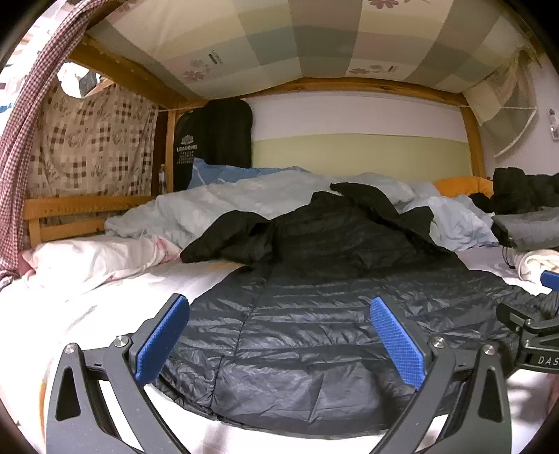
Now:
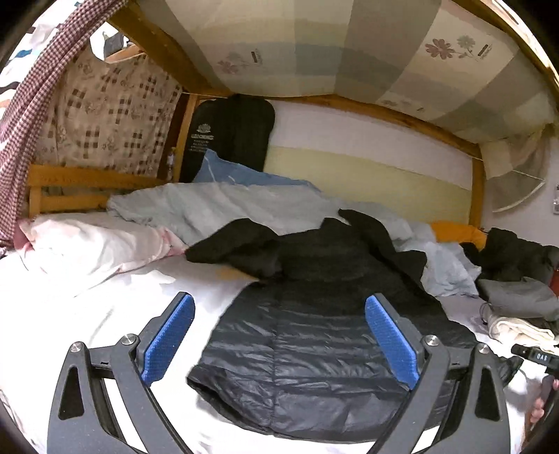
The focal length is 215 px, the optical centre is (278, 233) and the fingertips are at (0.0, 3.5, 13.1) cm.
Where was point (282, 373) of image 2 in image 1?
[246, 346]
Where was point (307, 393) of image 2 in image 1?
[266, 365]
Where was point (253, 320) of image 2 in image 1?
[230, 297]
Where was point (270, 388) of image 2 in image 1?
[222, 360]
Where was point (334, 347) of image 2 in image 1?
[320, 313]
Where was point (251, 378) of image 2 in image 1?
[204, 351]
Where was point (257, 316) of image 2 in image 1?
[236, 294]
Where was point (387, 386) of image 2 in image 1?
[383, 352]
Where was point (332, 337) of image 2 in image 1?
[319, 304]
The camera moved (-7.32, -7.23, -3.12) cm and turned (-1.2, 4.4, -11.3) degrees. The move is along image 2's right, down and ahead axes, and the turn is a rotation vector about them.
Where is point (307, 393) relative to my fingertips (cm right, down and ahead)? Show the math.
In image 1: (266, 365)
Lens distortion: too large to triangulate
Depth ≈ 17.7 cm
Right of the camera ≈ 3.1 cm
Down from the camera ≈ 16.7 cm
Offset = (right, down, depth) - fingertips = (3.1, 16.7, 17.7) - (0.0, 3.5, 13.1) = (3.1, 13.2, 4.6) cm
Between the fingers? no
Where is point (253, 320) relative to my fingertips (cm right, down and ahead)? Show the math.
In image 1: (230, 297)
Lens distortion: small
Without the rotation = (230, 297) rotated by (1.2, -4.4, 11.3) degrees = (201, 281)
Parallax in x = 201 - 253 = -52 px
Pixels from centre = 201 - 278 = -77 px
Depth = (focal length × move right - pixels from centre × move ahead) / parallax = (215 × (-7.32) - (-77) × (-3.12)) / (-52) = (-1573.8 - 240.24) / (-52) = -1814.04 / (-52) = 34.9 cm
Right of the camera ≈ -4.2 cm
Down from the camera ≈ 15.0 cm
Offset = (right, down, depth) - fingertips = (-4.2, 15.0, 34.9) - (0.0, 3.5, 13.1) = (-4.2, 11.5, 21.8) cm
Between the fingers? no
